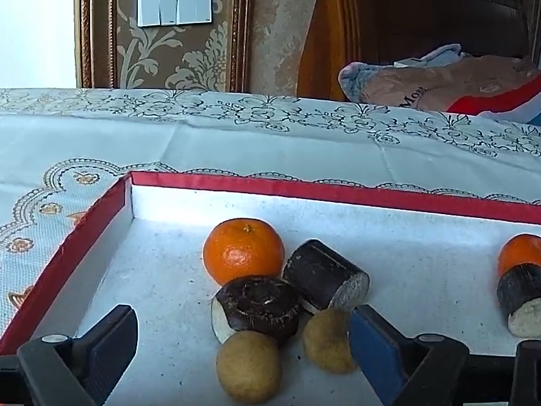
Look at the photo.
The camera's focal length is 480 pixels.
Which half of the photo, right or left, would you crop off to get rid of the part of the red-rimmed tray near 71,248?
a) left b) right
a
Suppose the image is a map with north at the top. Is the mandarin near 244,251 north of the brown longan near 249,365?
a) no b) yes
b
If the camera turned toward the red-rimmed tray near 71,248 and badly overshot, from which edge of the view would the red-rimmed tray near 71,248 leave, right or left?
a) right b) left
a
